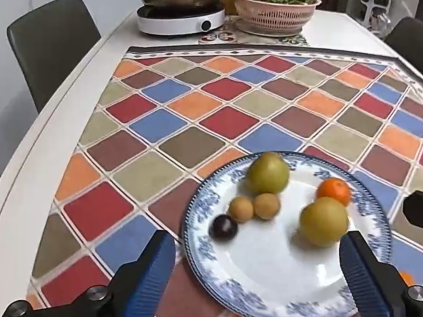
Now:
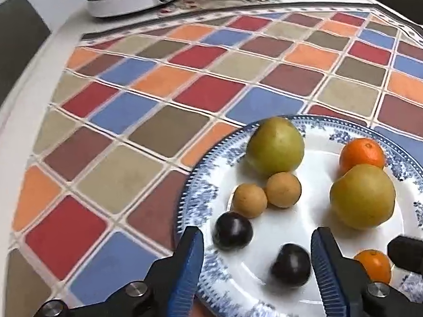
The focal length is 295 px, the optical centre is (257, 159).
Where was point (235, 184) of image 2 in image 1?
[233, 196]
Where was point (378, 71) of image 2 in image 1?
[375, 123]
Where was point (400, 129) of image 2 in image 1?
[377, 176]
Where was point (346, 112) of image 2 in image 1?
[335, 155]
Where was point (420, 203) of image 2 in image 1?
[373, 235]
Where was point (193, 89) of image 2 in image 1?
[217, 116]
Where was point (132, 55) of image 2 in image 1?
[171, 76]
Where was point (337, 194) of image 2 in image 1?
[304, 217]
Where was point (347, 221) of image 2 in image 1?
[310, 238]
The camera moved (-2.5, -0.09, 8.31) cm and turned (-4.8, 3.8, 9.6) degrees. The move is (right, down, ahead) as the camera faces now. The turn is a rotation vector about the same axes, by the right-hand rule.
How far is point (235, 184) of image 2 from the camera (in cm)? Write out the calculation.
Match in image 1: (233, 196)
Lens distortion: small
With the camera's turn undone = (233, 196) rotated by (4.8, -3.8, -9.6) degrees = (218, 176)
Parallax in x = 218 - 235 = -17 px
Pixels from centre = 218 - 257 = -39 px
Depth = (focal length * move right - pixels from centre * move ahead) / parallax = (295 * (-2.5) - (-39) * 8.31) / (-17) = (-737.5 - (-324.09)) / (-17) = -413.41 / (-17) = 24.3 cm
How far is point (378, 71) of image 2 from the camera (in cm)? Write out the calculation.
Match in image 1: (375, 123)
Lens distortion: too large to triangulate
Depth by eye ≈ 39.9 cm
